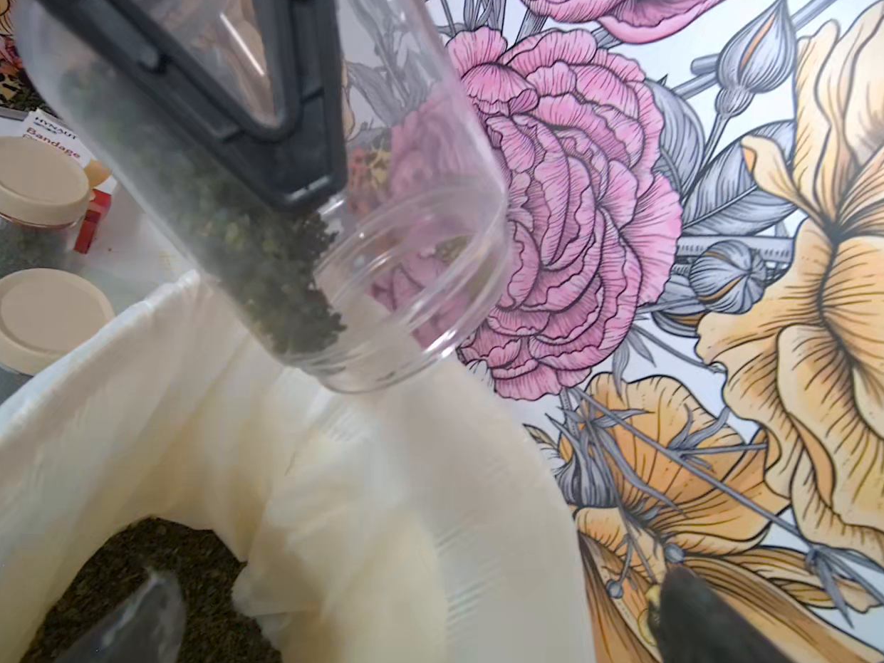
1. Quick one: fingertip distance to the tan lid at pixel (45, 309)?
0.381 m.
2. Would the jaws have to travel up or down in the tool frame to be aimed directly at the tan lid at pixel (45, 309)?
Down.
